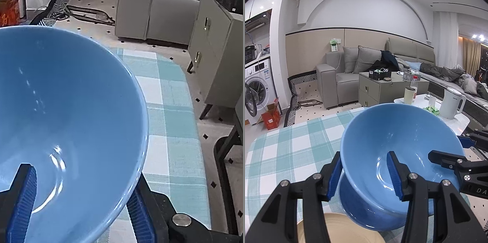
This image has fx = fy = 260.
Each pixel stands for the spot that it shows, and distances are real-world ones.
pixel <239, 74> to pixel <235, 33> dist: 16.7 centimetres
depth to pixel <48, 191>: 16.3 centimetres
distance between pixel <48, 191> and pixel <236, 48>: 84.2 centimetres
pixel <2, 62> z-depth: 17.2 centimetres
